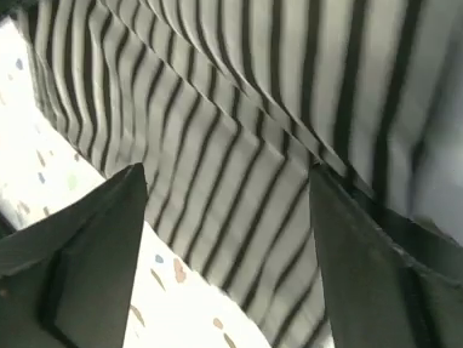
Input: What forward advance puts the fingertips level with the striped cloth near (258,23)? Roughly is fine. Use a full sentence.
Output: To be level with the striped cloth near (258,23), the gripper must still advance 0.03 m.
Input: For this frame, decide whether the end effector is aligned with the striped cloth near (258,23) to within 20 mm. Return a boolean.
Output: false
